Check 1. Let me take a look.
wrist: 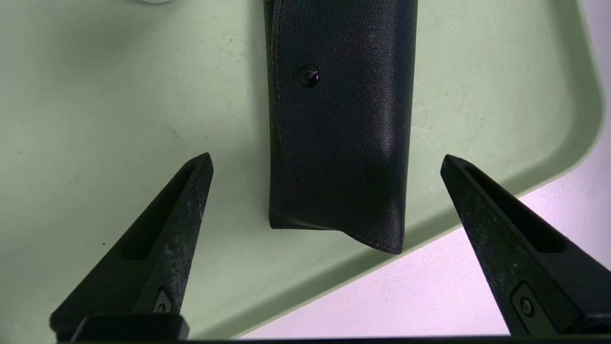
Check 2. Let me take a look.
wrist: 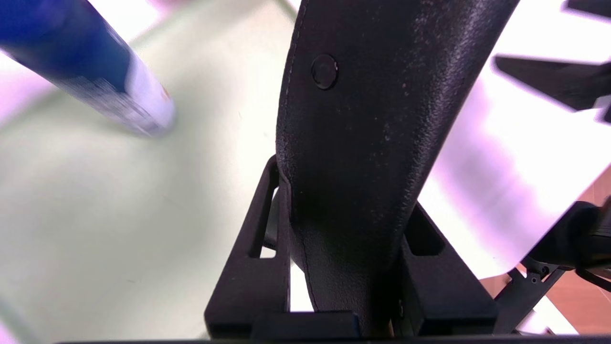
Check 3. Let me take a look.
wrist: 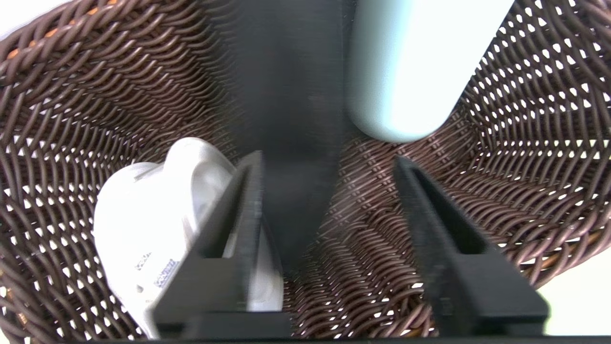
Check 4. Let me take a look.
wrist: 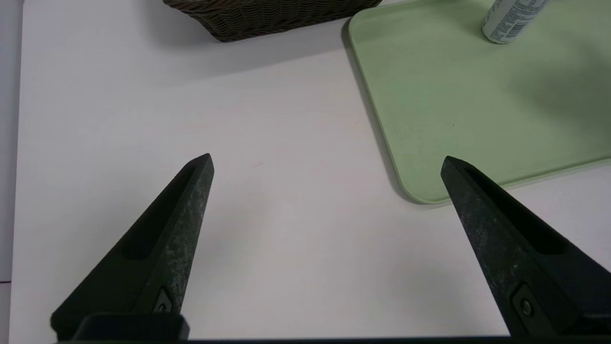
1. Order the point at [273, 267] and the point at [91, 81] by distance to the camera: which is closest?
point at [273, 267]
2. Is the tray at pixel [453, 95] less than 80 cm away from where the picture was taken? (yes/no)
yes
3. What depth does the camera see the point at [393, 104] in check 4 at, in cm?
37
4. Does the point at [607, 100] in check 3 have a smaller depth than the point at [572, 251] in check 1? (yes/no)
no
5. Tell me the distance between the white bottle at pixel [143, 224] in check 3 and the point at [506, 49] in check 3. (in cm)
21
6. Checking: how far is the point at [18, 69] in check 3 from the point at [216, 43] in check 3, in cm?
9
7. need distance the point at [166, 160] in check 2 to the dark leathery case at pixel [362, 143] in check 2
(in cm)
27
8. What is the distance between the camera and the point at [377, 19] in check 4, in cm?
41
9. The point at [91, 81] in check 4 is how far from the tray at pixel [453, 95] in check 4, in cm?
46
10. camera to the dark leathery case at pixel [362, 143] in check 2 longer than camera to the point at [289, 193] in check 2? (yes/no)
no
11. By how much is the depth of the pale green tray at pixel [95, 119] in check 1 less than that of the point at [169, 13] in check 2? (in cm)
15
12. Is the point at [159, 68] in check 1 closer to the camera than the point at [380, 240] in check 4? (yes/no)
yes
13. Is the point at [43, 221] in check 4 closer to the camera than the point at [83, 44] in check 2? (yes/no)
no
